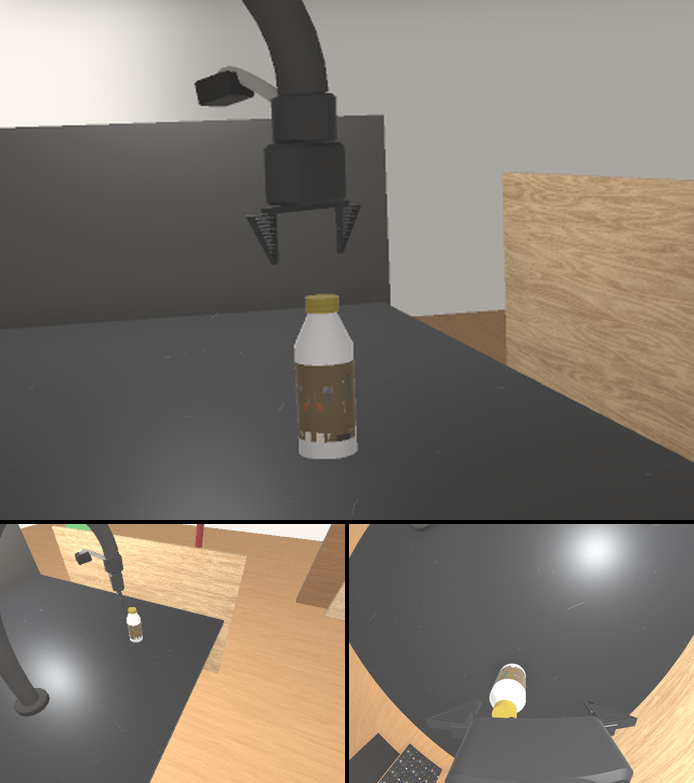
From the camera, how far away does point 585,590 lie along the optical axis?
0.967 feet

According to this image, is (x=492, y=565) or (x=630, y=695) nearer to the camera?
(x=492, y=565)

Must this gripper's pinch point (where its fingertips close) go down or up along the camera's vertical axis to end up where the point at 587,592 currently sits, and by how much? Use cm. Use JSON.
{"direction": "up", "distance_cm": 16.4}

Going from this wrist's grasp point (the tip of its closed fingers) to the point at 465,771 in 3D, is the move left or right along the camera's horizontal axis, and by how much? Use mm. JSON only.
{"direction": "left", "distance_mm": 34}

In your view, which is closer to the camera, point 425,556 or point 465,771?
point 465,771

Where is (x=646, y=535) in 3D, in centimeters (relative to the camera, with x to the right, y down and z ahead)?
(29.4, -27.8, 25.7)

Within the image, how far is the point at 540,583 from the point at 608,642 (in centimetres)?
17.8

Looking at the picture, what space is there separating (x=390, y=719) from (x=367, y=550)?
1.40 meters

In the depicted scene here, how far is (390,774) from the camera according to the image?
2.550 ft

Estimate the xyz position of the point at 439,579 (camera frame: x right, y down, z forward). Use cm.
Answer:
(-16.4, -14.8, 29.5)

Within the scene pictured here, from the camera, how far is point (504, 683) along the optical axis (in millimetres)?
231

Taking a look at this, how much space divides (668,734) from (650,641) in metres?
0.35

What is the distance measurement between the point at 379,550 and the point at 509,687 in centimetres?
47.0

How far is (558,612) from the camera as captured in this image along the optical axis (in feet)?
1.00

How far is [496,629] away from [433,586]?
0.531 ft

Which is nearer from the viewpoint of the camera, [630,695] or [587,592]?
[587,592]

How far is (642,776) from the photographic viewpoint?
337mm

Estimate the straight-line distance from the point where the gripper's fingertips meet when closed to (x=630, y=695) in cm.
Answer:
30.8

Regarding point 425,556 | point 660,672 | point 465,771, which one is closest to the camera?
point 465,771

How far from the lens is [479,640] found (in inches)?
12.58

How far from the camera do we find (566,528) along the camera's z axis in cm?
26.8

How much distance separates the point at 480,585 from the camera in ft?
0.98

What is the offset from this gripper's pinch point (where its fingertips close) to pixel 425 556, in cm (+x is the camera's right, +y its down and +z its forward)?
(-21.6, -25.3, 12.4)

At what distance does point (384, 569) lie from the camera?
28.6 centimetres

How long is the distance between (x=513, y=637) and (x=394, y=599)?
29.1 cm

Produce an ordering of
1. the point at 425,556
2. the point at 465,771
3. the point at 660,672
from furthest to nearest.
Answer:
the point at 660,672 > the point at 425,556 > the point at 465,771

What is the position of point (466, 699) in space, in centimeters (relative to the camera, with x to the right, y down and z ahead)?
(-11.8, 9.8, 34.7)
